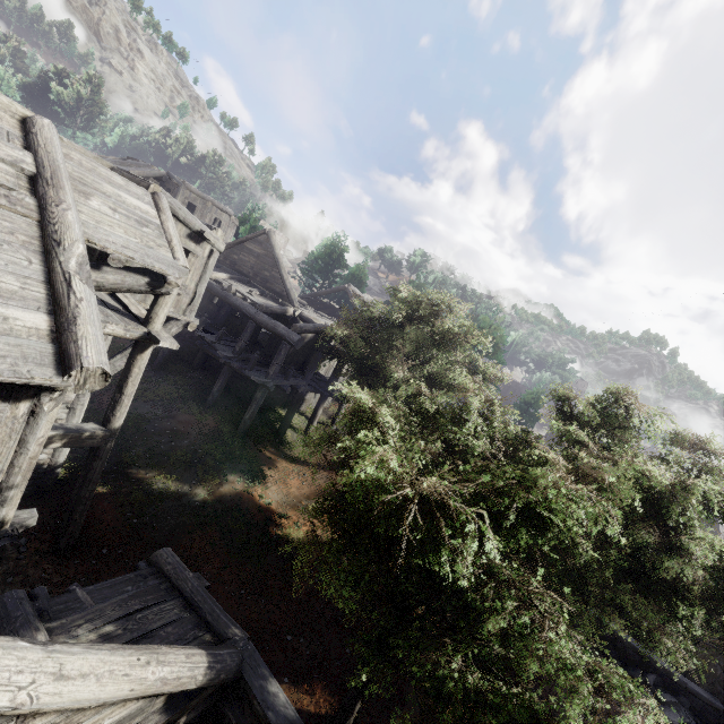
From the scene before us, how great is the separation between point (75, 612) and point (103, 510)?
21.4 ft

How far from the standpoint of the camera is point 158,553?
266 inches

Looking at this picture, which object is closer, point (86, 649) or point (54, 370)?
point (86, 649)

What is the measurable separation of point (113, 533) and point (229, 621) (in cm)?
654

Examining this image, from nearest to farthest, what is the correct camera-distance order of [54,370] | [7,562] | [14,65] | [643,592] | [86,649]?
1. [86,649]
2. [54,370]
3. [643,592]
4. [7,562]
5. [14,65]

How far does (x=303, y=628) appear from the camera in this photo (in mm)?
9617

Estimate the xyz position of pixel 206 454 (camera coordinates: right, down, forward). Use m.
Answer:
(-5.96, 3.53, 13.88)

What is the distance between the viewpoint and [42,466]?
33.3 ft

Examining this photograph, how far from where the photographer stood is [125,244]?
7.27m

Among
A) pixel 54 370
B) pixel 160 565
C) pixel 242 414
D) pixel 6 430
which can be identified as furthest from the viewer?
pixel 242 414

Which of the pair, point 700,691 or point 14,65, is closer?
point 700,691

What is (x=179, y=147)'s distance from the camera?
71.2 m

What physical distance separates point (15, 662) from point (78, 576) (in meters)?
8.18

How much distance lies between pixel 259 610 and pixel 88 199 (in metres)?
10.6

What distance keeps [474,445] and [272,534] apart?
28.1ft

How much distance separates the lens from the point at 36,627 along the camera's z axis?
466 centimetres

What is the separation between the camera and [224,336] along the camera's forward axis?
19.5 metres

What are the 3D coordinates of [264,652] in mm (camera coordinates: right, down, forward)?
(-2361, 7001, 8734)

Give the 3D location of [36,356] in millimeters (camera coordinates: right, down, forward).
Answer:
(-4166, -65, 4637)

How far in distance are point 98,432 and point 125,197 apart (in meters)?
5.50

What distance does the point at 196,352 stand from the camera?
20953mm

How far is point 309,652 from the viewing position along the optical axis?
356 inches

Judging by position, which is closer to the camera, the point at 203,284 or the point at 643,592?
the point at 643,592
